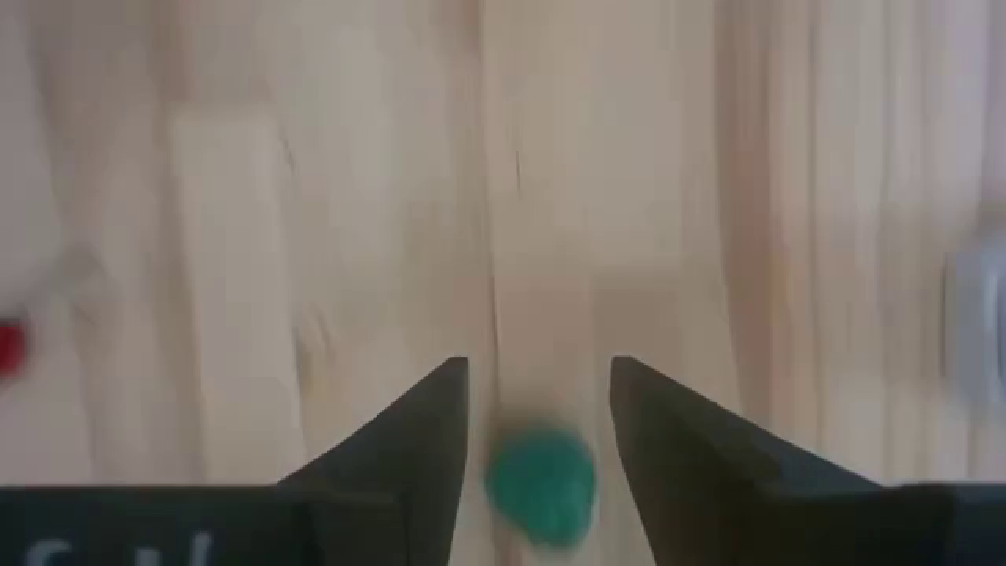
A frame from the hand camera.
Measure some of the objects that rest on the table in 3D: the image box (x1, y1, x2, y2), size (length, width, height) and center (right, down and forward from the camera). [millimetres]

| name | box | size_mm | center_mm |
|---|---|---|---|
| green round object | [486, 429, 596, 549] | [50, 43, 44] | [18, 85, 232] |

